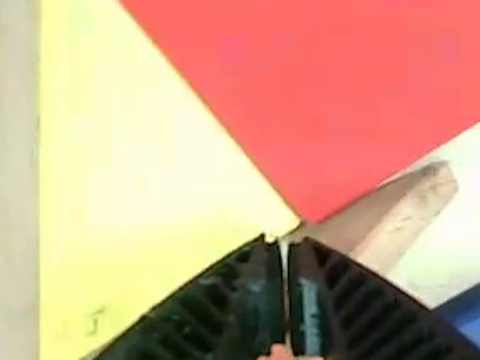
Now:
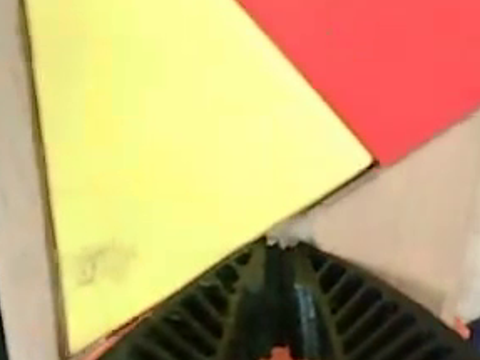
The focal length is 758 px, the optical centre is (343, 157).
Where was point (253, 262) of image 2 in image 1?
on the gripper
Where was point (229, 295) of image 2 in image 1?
on the gripper
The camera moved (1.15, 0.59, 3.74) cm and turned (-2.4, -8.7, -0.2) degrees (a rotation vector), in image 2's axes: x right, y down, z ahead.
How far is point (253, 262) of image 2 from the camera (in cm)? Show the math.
In image 1: it moves with the camera, so can't triangulate
Depth by eye ≈ 11.9 cm
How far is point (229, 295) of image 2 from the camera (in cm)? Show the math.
In image 1: it moves with the camera, so can't triangulate
Depth by eye ≈ 11.2 cm
